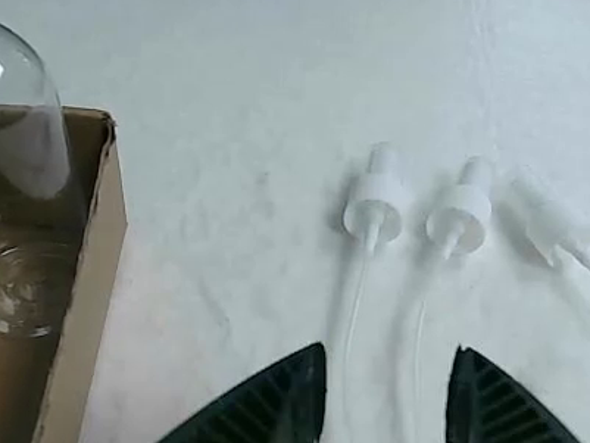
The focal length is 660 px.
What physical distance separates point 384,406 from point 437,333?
0.124 feet

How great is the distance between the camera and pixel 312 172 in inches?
11.33

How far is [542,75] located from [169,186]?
21.1 cm

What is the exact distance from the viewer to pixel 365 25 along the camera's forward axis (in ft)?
1.20

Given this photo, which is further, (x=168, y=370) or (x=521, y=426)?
(x=168, y=370)

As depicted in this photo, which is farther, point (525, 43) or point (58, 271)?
point (525, 43)

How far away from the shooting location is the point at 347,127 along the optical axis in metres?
0.31

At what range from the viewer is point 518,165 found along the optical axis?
30.6 cm

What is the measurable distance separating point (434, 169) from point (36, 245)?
0.17 m

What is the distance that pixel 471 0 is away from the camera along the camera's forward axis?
39.8 centimetres

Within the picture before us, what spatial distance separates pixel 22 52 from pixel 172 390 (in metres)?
0.11

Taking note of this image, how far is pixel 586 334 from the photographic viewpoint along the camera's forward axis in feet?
0.81

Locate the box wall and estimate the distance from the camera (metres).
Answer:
(83, 298), 0.199 metres

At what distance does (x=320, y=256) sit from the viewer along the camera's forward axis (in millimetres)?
259

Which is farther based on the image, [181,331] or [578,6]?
[578,6]

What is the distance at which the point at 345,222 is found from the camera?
0.875 feet

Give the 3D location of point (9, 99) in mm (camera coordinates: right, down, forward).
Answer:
(-68, -29, 170)

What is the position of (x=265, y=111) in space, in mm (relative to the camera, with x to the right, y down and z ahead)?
(-13, -50, 310)
